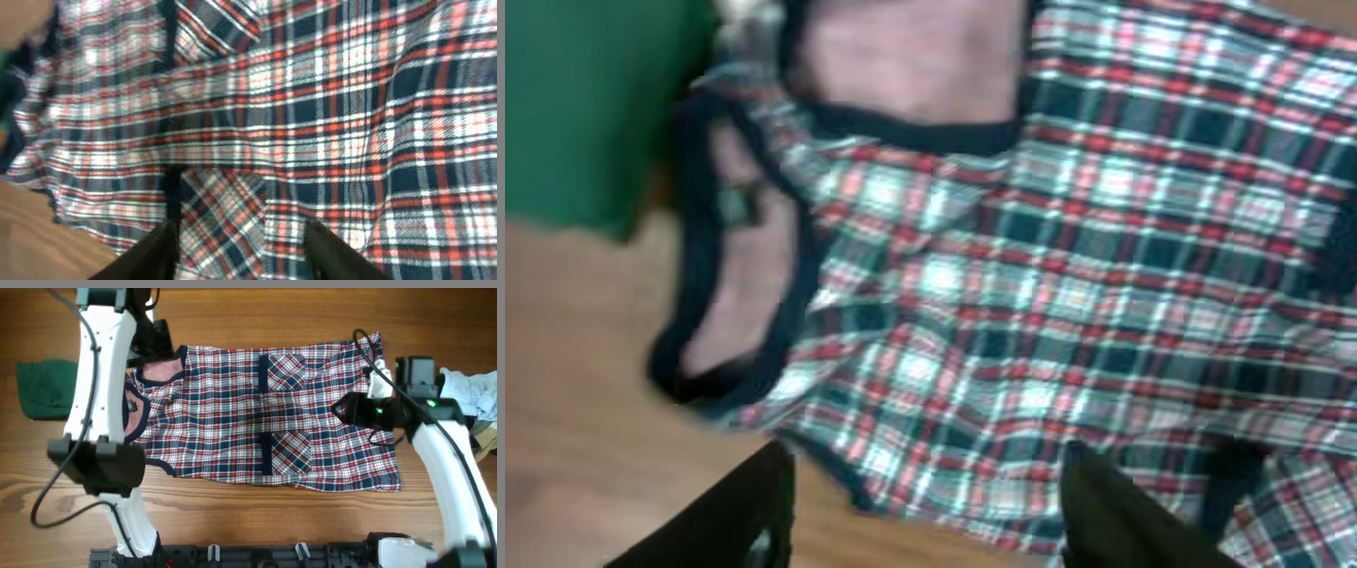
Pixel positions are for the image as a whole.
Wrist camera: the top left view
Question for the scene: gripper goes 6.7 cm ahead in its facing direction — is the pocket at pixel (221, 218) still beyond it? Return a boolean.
True
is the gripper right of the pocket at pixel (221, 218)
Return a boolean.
True
